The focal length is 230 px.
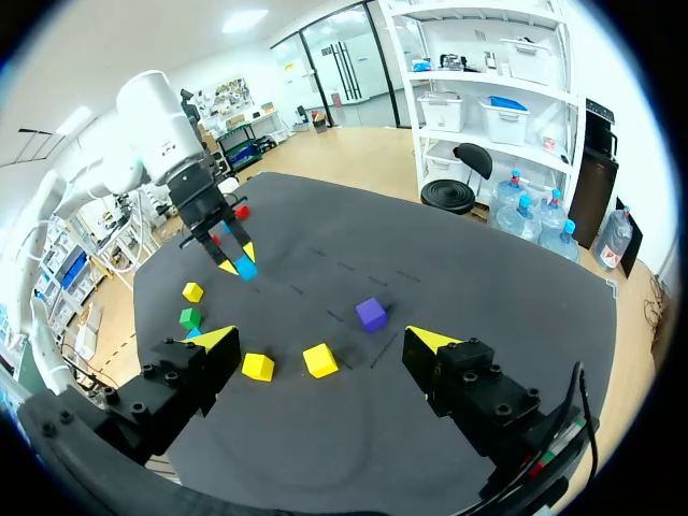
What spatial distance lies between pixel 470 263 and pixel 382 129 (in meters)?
3.789

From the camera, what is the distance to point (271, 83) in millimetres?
3905

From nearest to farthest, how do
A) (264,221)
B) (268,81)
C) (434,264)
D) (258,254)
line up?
(434,264)
(258,254)
(264,221)
(268,81)

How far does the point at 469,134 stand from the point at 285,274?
140.7cm

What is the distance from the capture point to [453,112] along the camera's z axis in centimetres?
105.0

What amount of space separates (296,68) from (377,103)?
6.721ft

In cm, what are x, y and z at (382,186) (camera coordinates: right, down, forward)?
(50.6, -61.0, 207.4)

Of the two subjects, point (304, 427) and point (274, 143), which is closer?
point (304, 427)

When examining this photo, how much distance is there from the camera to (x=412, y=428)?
0.178 meters

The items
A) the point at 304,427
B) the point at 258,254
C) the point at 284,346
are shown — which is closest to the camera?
the point at 304,427

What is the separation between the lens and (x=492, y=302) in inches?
9.95

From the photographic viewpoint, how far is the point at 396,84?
2761 millimetres

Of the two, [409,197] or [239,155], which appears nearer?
[409,197]

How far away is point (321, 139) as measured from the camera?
3.801 meters

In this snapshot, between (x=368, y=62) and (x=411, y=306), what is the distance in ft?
13.393

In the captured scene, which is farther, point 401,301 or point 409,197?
point 409,197

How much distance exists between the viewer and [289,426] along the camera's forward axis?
213mm

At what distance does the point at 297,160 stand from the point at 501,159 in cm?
274.1

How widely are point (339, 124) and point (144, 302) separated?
4636 mm

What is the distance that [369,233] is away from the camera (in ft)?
1.412

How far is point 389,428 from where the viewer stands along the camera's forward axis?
18.6cm

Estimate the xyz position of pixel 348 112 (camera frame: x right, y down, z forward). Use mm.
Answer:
(380, -2663, 3796)

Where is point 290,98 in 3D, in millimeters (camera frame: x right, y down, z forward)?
(-883, -3506, 4339)
